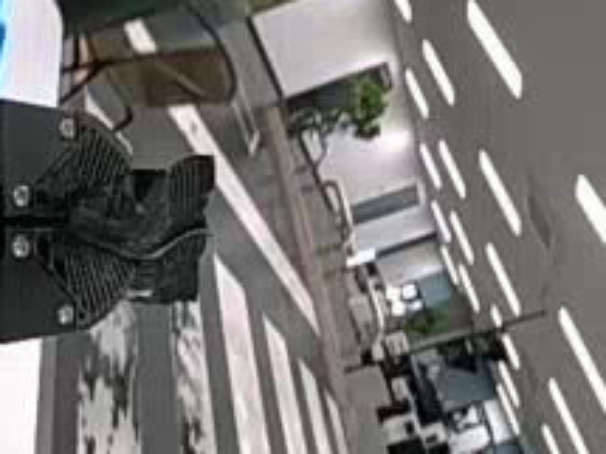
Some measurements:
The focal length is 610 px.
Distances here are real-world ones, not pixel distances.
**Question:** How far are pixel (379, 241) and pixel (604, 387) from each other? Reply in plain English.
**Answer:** Just about 340 centimetres.

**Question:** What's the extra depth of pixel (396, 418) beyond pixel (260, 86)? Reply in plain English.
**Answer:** Close to 122 centimetres.

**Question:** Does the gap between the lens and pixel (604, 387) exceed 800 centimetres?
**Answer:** nope

